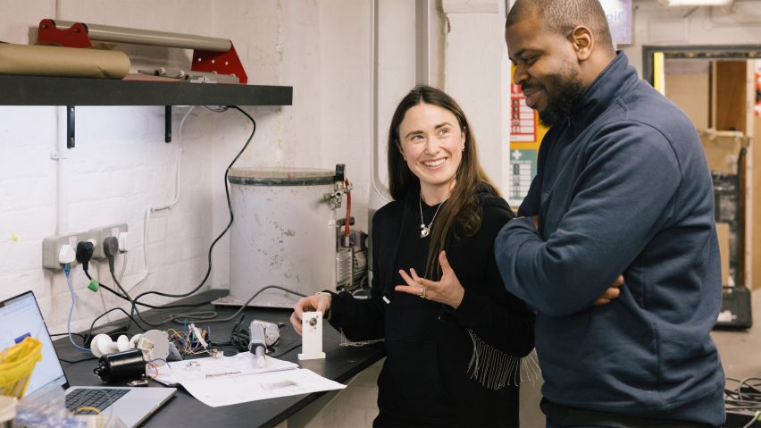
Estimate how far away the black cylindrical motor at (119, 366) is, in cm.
209.8
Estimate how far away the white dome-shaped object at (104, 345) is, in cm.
229.9
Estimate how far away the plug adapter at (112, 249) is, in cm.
265.8
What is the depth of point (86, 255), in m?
2.56
